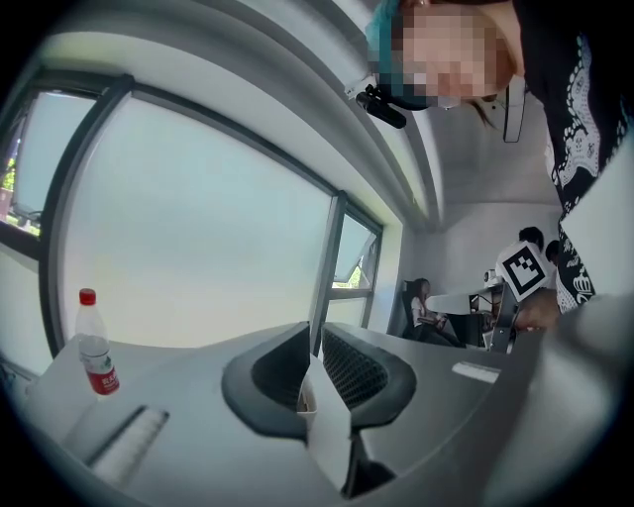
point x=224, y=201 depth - 697 millimetres
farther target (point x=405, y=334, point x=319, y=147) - point x=405, y=334
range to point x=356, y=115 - 705 millimetres
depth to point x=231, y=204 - 724 millimetres
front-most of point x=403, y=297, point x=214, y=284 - point x=214, y=284
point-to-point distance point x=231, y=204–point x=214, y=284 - 436 millimetres
